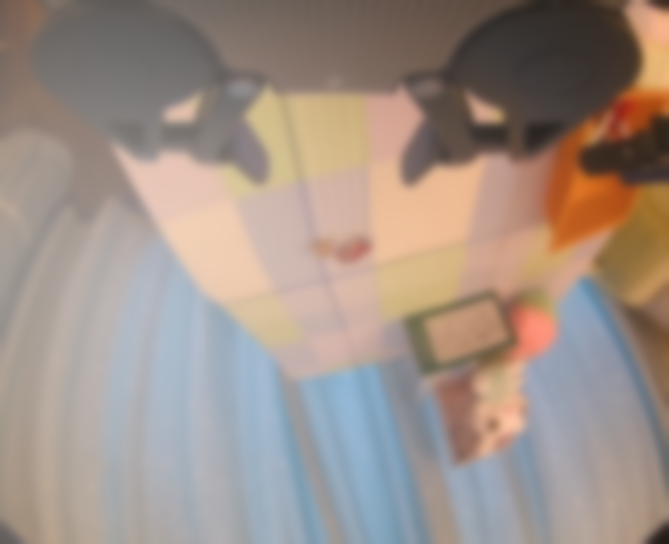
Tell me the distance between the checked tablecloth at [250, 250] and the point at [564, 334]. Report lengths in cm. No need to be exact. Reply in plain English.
The distance from the checked tablecloth at [250, 250] to the point at [564, 334] is 129 centimeters.
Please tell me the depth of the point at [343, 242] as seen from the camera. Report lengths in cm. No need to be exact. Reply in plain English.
From the lens, the point at [343, 242] is about 40 centimeters away.
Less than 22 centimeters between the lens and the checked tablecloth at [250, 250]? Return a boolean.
False
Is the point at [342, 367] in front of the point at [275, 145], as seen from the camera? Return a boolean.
False
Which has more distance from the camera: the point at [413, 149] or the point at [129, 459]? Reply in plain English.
Of the point at [129, 459] and the point at [413, 149], the one farther from the camera is the point at [129, 459].
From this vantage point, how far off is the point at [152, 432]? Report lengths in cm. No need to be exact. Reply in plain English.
The z-distance from the camera to the point at [152, 432] is 63 centimeters.
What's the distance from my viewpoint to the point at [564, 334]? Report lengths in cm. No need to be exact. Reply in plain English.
Measured from the camera, the point at [564, 334] is 102 centimeters away.
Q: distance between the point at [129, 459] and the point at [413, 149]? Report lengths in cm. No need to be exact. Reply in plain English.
The distance of the point at [129, 459] from the point at [413, 149] is about 92 centimeters.
